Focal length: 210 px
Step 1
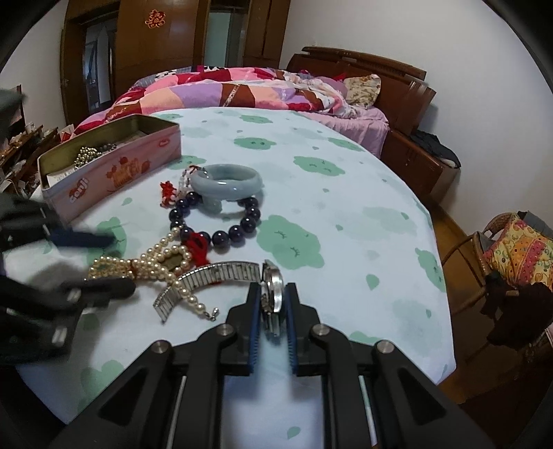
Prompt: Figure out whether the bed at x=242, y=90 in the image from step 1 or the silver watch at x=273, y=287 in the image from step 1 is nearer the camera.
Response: the silver watch

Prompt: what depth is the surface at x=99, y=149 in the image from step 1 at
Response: 249 mm

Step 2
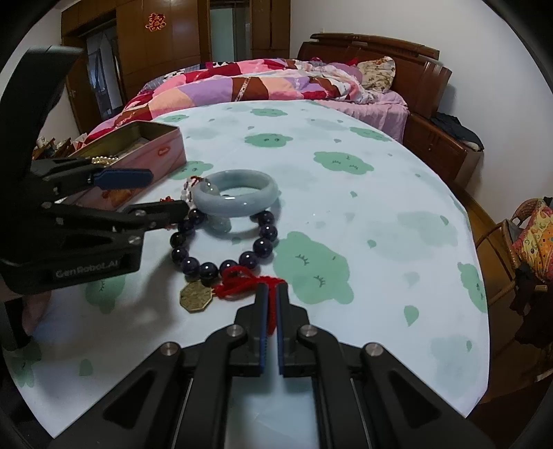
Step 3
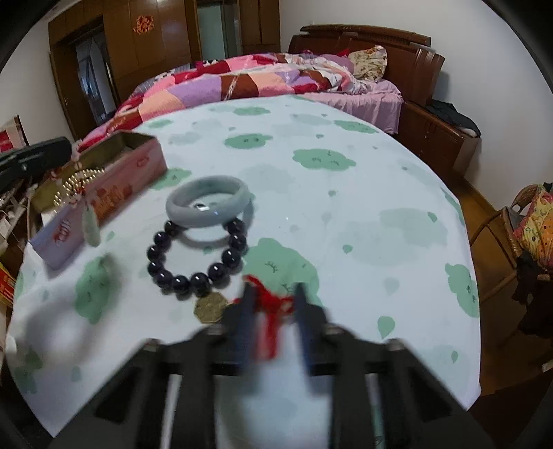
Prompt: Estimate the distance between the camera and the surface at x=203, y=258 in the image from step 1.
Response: 149 mm

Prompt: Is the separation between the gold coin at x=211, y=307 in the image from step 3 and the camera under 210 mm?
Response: yes

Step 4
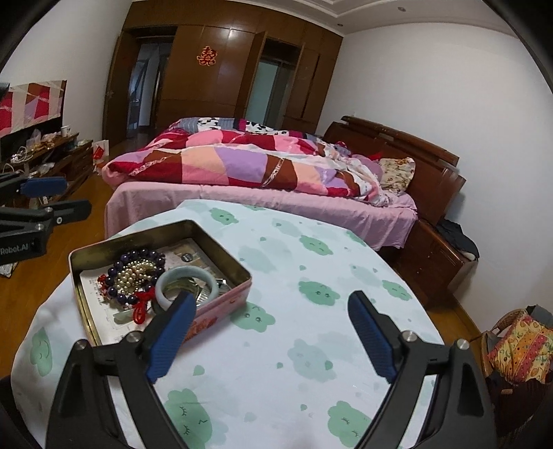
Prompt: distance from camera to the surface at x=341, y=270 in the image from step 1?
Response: 157 mm

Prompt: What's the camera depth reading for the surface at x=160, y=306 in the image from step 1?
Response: 115 mm

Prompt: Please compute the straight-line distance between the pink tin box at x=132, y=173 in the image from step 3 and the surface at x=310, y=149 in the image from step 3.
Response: 217 mm

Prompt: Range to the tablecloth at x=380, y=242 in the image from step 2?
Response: 151 mm

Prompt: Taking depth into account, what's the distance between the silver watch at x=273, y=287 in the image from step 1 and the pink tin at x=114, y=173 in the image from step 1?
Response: 220 mm

